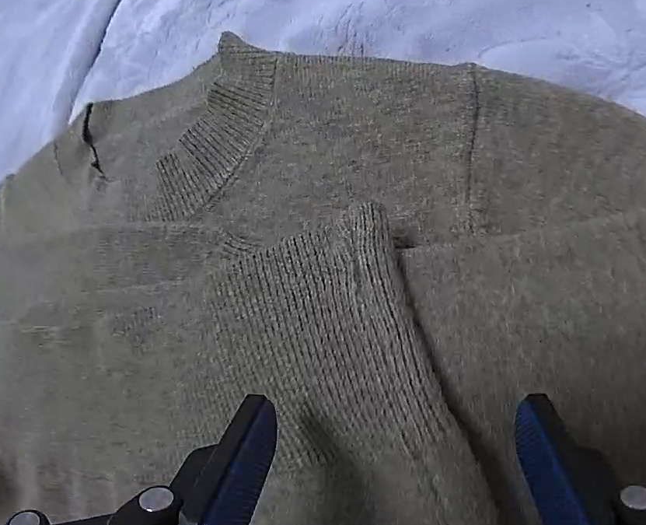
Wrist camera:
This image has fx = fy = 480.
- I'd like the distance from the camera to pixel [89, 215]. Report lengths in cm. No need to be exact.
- The distance from the camera to pixel [89, 215] is 23 cm.
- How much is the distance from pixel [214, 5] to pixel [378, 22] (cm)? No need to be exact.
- Measured in 3D, the distance from pixel [214, 5] to pixel [378, 22] is 12 cm.
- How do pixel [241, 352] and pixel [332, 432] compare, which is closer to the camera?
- Looking at pixel [241, 352] and pixel [332, 432], the camera sits closer to pixel [332, 432].
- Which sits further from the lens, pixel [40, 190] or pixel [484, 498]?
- Ranking pixel [484, 498] and pixel [40, 190] by depth, the farther comes out as pixel [40, 190].
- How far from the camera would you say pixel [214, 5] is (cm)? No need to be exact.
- Measured from the camera, pixel [214, 5] is 24 cm away.
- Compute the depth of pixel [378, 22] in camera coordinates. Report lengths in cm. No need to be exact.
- Pixel [378, 22] lies at roughly 18 cm from the camera.
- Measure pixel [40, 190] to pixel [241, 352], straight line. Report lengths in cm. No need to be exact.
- The direct distance between pixel [40, 190] and pixel [241, 352] works out to 21 cm.
